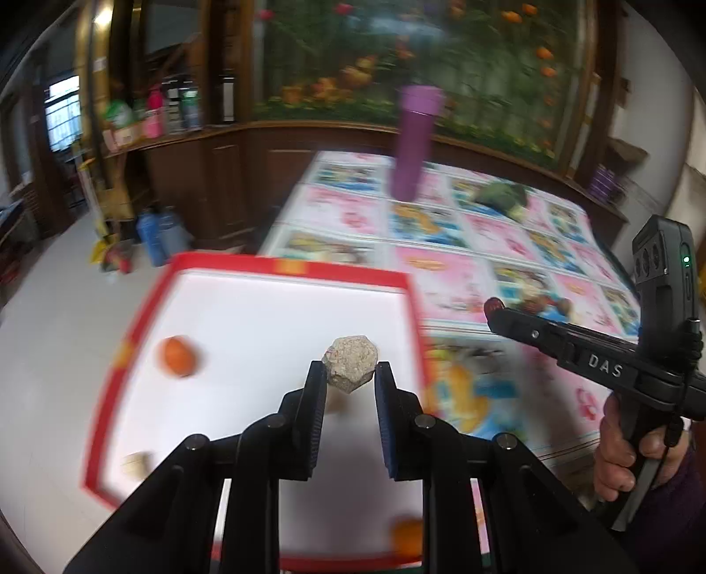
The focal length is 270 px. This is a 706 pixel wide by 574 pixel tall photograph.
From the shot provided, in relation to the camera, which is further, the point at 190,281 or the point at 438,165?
the point at 438,165

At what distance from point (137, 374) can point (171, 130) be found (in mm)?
1626

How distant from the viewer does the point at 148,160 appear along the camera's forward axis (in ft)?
3.519

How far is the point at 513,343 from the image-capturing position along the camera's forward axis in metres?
0.263

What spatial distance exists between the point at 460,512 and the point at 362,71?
4.658 ft

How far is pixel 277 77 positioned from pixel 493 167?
3.940 ft

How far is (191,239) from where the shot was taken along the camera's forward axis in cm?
138.9

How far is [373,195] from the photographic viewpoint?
0.479 metres

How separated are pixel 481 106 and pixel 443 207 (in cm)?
109.5

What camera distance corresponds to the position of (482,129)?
109.4 centimetres

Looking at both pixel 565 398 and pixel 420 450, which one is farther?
pixel 565 398

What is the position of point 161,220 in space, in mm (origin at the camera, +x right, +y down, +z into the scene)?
(-1040, -427, 1191)

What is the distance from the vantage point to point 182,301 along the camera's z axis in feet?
0.796

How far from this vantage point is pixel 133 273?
1347 mm

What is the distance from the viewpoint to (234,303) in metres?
0.252

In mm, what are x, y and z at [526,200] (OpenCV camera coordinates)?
(381, -213, 471)
